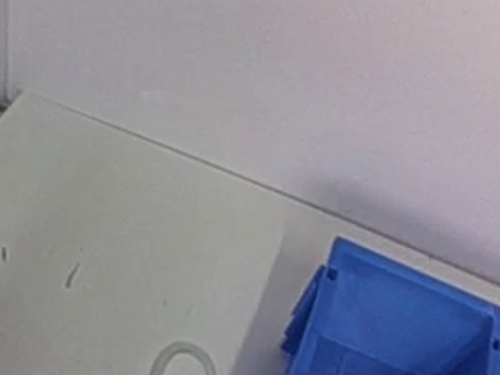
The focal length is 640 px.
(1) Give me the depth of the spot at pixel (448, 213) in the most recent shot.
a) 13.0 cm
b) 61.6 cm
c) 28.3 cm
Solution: b
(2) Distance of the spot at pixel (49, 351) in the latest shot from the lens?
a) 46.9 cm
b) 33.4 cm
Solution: a
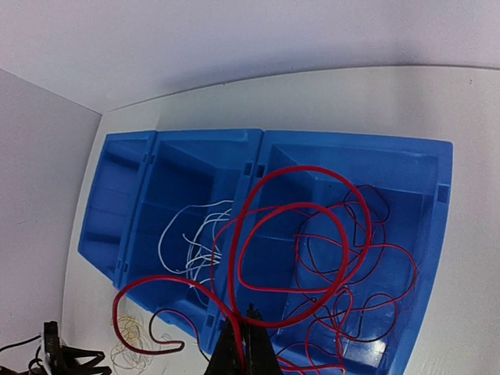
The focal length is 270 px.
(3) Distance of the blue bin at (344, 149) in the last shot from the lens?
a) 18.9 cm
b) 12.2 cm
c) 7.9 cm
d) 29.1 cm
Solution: a
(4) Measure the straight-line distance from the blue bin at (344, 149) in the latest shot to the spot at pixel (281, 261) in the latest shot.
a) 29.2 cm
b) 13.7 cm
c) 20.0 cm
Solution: b
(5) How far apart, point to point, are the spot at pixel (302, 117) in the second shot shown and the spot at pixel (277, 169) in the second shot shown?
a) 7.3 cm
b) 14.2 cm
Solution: b
